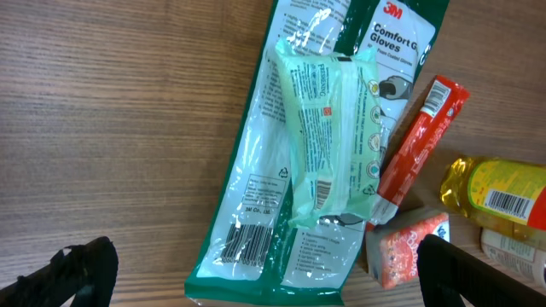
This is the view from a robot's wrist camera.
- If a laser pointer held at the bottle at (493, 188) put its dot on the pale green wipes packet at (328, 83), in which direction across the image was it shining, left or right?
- left
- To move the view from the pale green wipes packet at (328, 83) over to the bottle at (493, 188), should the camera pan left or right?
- right
